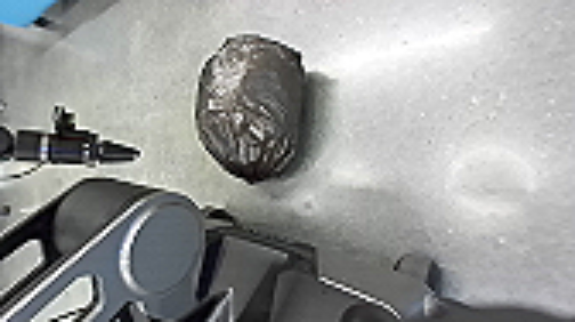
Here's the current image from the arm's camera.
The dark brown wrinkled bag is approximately 236 millimetres in width.
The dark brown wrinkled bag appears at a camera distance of 706 millimetres.
